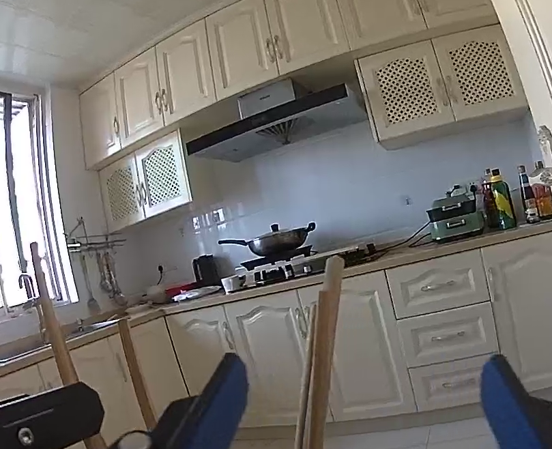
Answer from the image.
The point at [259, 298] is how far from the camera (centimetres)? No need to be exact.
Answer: The estimated depth of the point at [259, 298] from the camera is 191 centimetres.
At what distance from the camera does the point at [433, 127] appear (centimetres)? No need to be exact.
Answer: The camera is separated from the point at [433, 127] by 181 centimetres.
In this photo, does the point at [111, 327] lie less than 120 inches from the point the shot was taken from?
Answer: Yes
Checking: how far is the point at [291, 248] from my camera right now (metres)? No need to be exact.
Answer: Seen from the camera, the point at [291, 248] lies at a depth of 2.12 metres.
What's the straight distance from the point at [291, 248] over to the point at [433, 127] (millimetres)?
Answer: Going straight from the point at [291, 248] to the point at [433, 127] covers 908 millimetres.
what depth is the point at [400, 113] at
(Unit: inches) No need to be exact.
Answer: Measured from the camera, the point at [400, 113] is 73 inches away.
